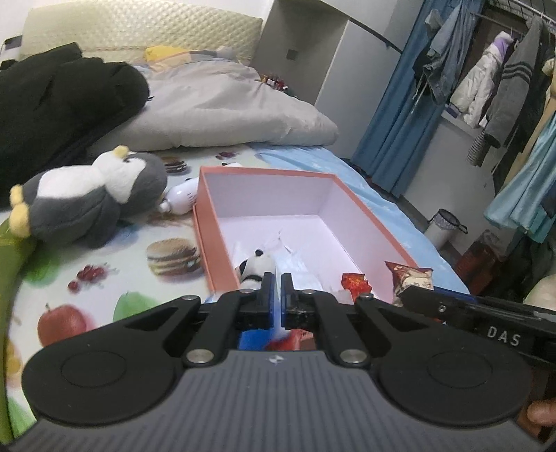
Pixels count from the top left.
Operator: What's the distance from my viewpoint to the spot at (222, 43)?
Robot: From the lens, the spot at (222, 43) is about 61.2 in away.
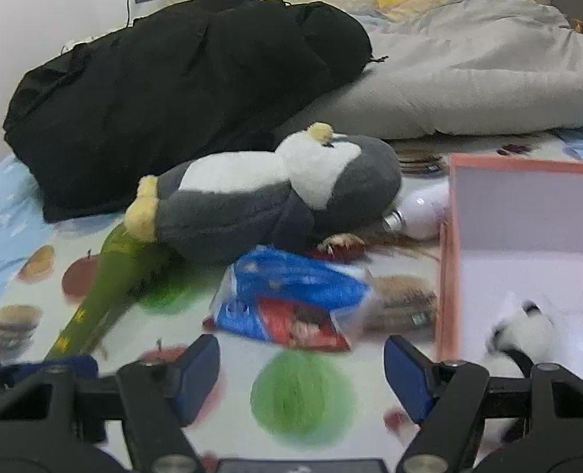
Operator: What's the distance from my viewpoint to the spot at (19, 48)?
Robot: From the lens, the spot at (19, 48) is about 56.6 in away.
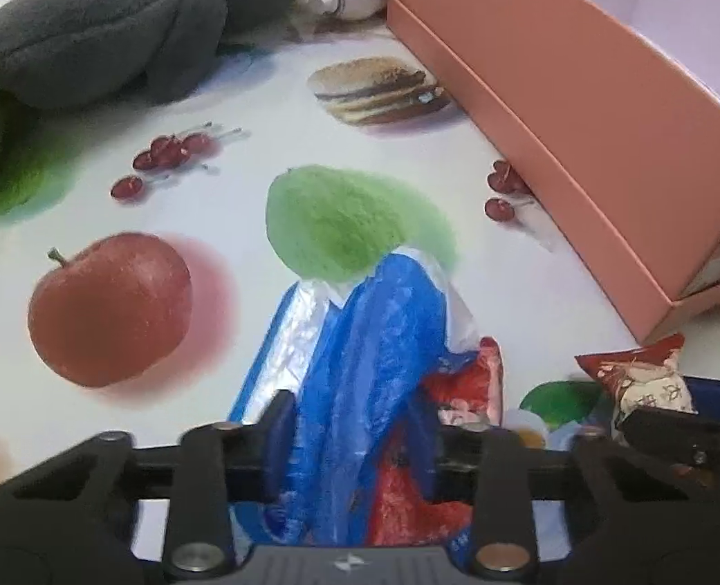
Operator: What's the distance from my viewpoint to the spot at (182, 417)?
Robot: From the lens, the spot at (182, 417) is about 7.6 in away.
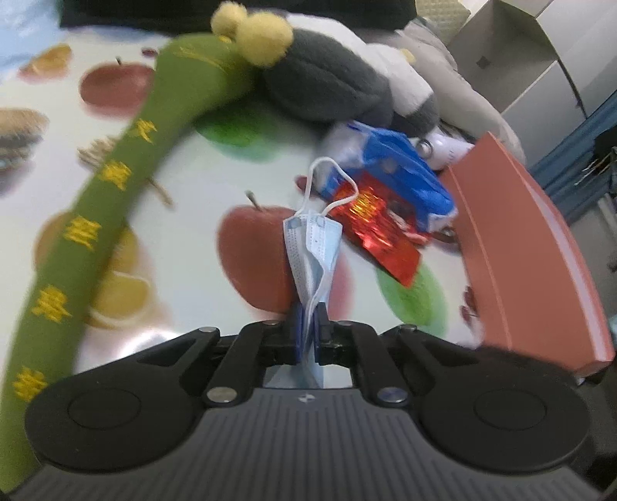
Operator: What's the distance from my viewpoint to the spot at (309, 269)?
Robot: From the lens, the spot at (309, 269) is about 6.6 in away.
